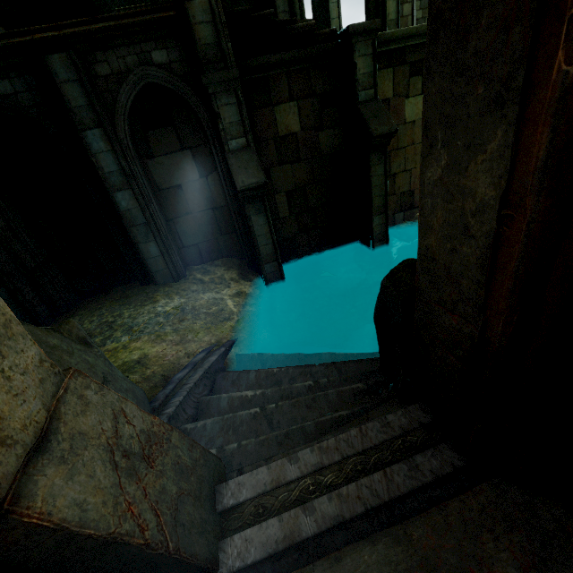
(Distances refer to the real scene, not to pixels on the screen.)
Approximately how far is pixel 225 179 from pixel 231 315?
11.2 ft

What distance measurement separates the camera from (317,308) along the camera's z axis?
740cm

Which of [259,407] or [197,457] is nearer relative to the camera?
[197,457]

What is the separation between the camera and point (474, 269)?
4.56 ft

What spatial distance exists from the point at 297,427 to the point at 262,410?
28.7 inches

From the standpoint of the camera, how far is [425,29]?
689cm

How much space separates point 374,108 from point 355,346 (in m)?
5.69

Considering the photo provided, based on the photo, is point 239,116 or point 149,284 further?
point 149,284

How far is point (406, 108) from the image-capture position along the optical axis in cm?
802

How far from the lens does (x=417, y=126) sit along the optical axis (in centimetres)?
834

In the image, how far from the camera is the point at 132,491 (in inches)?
56.7

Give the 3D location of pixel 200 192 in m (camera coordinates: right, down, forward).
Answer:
(-2.29, -2.50, 7.59)

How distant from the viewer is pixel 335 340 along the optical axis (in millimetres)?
6340

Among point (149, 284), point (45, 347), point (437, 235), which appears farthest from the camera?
point (149, 284)

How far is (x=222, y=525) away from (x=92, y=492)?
95 cm

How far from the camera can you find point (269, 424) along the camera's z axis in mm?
3387

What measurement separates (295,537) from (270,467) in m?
0.43

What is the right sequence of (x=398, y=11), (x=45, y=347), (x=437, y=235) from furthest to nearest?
(x=398, y=11) → (x=45, y=347) → (x=437, y=235)

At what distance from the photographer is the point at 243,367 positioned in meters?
5.48

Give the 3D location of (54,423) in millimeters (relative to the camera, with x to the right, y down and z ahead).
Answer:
(-1056, 625, 1303)

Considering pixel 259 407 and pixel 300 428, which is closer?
pixel 300 428

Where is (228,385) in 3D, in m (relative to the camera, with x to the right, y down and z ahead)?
(-0.97, 1.66, 4.80)

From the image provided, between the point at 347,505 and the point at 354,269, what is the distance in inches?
283
